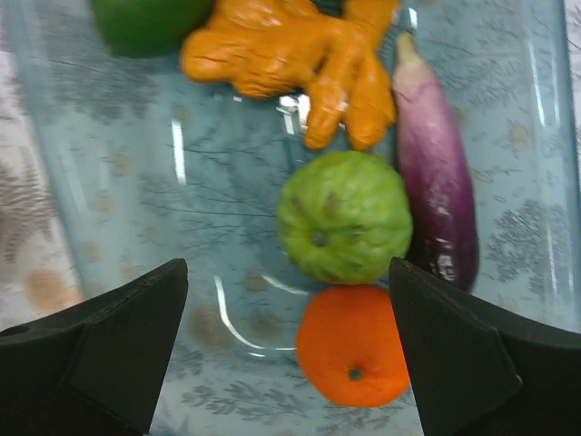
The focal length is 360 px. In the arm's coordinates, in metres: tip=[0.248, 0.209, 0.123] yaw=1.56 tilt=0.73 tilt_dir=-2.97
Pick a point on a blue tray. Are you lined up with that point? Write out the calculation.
Blue tray: pixel (170, 167)
Going straight down, the gripper lands at: (300, 248)
Gap right in the image ~ -0.106 m
Gap up in the image ~ 0.041 m
Image right, in the arm's axes = (cos(yaw), sin(yaw)) = (cos(1.56), sin(1.56)) = (0.011, 1.000)
Image up, in the arm's axes = (-sin(yaw), cos(yaw)) = (-1.000, 0.011)
Move = gap right * image right + gap up * image up = -0.106 * (0.011, 1.000) + 0.041 * (-1.000, 0.011) = (-0.042, -0.106) m
Goal = tip + move = (0.248, 0.209) + (-0.042, -0.106) = (0.206, 0.103) m
Distance to move = sqrt((-0.042)**2 + (-0.106)**2) = 0.114 m
Lined up (within 0.02 m)? 0.114 >= 0.02, so no
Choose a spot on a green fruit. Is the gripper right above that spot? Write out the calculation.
Green fruit: pixel (343, 215)
Going straight down, the gripper lands at: (300, 248)
Gap right in the image ~ 0.022 m
Gap up in the image ~ 0.019 m
Image right, in the arm's axes = (cos(yaw), sin(yaw)) = (cos(1.56), sin(1.56)) = (0.011, 1.000)
Image up, in the arm's axes = (-sin(yaw), cos(yaw)) = (-1.000, 0.011)
Move = gap right * image right + gap up * image up = 0.022 * (0.011, 1.000) + 0.019 * (-1.000, 0.011) = (-0.019, 0.022) m
Goal = tip + move = (0.248, 0.209) + (-0.019, 0.022) = (0.229, 0.231) m
Distance to move = sqrt((-0.019)**2 + 0.022**2) = 0.029 m
Lined up (within 0.02 m)? 0.029 >= 0.02, so no
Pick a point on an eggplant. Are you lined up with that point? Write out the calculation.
Eggplant: pixel (434, 170)
Going straight down, the gripper lands at: (300, 248)
Gap right in the image ~ 0.070 m
Gap up in the image ~ 0.040 m
Image right, in the arm's axes = (cos(yaw), sin(yaw)) = (cos(1.56), sin(1.56)) = (0.011, 1.000)
Image up, in the arm's axes = (-sin(yaw), cos(yaw)) = (-1.000, 0.011)
Move = gap right * image right + gap up * image up = 0.070 * (0.011, 1.000) + 0.040 * (-1.000, 0.011) = (-0.039, 0.070) m
Goal = tip + move = (0.248, 0.209) + (-0.039, 0.070) = (0.209, 0.279) m
Distance to move = sqrt((-0.039)**2 + 0.070**2) = 0.080 m
Lined up (within 0.02 m)? 0.080 >= 0.02, so no
